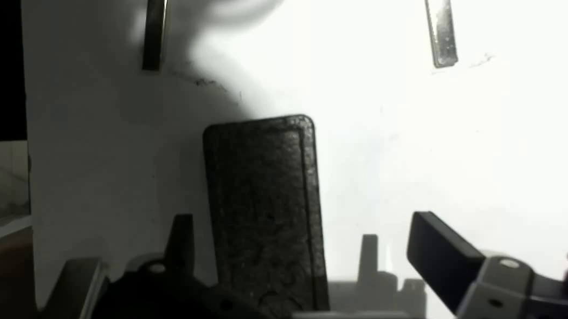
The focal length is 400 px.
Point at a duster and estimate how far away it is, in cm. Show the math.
Location: (262, 192)
Edge pixels: (211, 224), (321, 214)
Apparent size = √((321 − 211)² + (224 − 214)²) = 110 px
Real size ≈ 5.2 cm
Depth = focal length × real size ÷ apparent size = 400 × 5.2 ÷ 110 = 18.9 cm
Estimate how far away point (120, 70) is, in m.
0.210
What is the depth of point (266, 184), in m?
0.187
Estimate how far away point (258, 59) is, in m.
0.200
